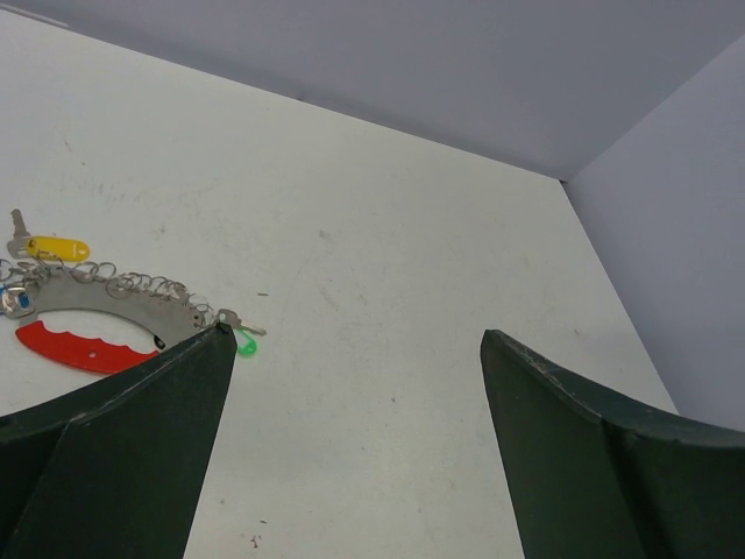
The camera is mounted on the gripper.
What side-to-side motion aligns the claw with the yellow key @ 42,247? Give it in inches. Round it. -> 12 in left.
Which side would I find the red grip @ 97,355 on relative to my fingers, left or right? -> Left.
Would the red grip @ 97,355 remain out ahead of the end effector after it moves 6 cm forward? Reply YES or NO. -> YES.
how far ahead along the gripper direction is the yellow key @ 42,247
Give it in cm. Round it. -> 20 cm.
